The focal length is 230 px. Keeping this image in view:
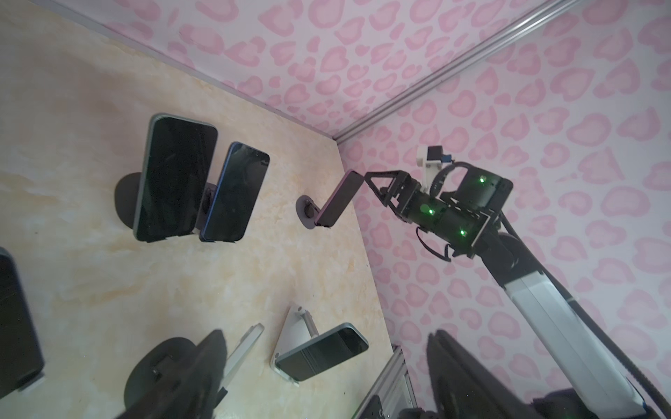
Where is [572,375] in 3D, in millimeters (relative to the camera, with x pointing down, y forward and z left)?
(205, 309, -325)

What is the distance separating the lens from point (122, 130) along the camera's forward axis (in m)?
0.33

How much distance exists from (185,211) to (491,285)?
30.33 inches

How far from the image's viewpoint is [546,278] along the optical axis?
1.077 ft

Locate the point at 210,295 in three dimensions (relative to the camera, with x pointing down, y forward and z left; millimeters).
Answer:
(121, 354, 175)

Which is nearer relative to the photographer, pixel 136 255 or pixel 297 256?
pixel 136 255

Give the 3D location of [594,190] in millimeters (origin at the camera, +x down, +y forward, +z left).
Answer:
(-43, 547, -627)

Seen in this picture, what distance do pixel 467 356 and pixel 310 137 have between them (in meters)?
0.71

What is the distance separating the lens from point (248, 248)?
0.43 m

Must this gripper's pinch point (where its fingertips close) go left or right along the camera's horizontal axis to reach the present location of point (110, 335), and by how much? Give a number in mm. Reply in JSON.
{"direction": "left", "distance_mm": 237}

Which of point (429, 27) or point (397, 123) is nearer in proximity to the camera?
point (429, 27)

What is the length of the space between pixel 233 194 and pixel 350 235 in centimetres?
45.8

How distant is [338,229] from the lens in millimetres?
702

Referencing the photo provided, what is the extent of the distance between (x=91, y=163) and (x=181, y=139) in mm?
136

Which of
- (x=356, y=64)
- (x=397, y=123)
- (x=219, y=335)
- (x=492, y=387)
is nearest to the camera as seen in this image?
(x=492, y=387)

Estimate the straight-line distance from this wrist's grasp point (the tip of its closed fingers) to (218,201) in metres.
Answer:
0.30

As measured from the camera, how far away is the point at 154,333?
0.947 feet

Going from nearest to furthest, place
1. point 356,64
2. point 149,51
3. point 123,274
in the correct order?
point 123,274 < point 149,51 < point 356,64

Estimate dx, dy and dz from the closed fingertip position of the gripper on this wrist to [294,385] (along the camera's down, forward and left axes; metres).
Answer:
(0.248, 0.331, 0.057)

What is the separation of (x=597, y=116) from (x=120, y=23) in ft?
3.17

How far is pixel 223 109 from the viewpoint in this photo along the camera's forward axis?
1.582 feet

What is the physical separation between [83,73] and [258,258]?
346 millimetres

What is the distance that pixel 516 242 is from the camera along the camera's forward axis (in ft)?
1.13

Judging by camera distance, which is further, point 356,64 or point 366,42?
point 356,64

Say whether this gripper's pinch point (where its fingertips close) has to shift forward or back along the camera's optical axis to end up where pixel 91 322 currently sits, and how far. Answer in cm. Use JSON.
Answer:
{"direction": "forward", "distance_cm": 15.5}

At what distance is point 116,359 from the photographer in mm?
256

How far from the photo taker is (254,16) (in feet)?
1.37
